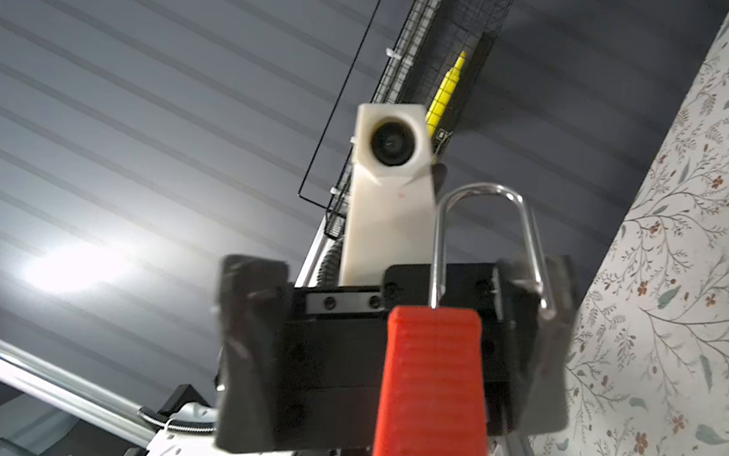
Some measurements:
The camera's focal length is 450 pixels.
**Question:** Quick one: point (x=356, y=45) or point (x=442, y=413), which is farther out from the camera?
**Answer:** point (x=356, y=45)

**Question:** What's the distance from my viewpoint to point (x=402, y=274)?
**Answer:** roughly 189 millimetres

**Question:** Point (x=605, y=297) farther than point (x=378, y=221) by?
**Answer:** roughly 320 millimetres

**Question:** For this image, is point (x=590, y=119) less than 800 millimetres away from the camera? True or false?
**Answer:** true

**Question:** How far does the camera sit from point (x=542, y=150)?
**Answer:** roughly 631 millimetres

